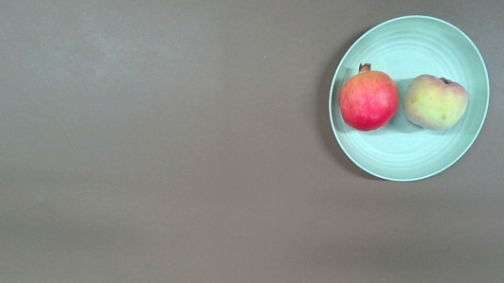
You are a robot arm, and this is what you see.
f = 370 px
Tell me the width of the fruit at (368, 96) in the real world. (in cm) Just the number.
7.5
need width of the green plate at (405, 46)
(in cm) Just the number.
22.4
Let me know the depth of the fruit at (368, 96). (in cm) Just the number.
45.8
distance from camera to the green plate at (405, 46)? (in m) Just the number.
0.510
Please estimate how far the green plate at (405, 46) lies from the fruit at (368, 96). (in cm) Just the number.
11.9
